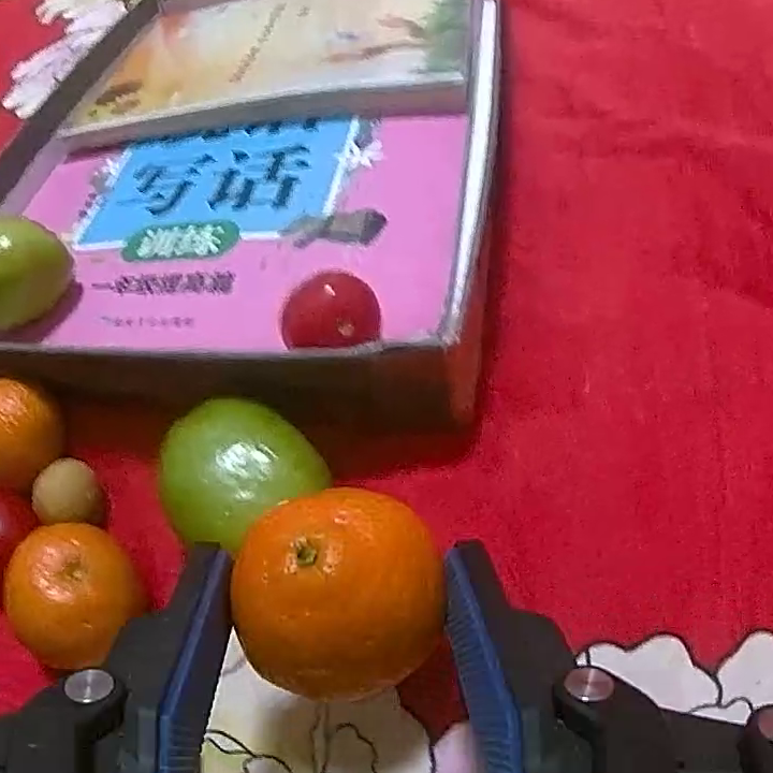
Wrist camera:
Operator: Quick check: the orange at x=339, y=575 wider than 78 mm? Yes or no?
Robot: no
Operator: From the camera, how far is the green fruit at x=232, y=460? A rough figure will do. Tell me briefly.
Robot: Roughly 160 mm.
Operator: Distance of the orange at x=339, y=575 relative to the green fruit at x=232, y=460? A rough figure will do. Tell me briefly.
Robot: About 63 mm.
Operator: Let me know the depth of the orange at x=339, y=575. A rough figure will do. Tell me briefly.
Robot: 104 mm from the camera.
